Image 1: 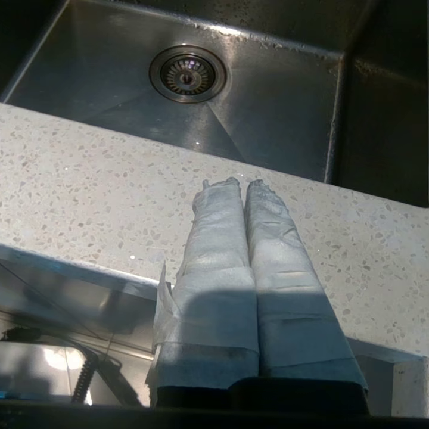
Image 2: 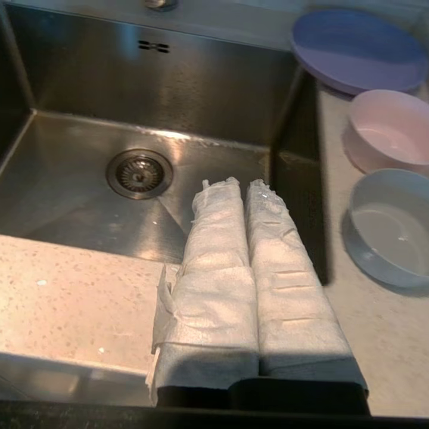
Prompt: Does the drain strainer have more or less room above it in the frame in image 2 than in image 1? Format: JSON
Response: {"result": "more"}

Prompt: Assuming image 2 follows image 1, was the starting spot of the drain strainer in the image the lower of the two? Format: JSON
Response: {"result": "no"}

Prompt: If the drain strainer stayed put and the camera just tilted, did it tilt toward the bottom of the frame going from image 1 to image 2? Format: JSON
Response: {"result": "no"}

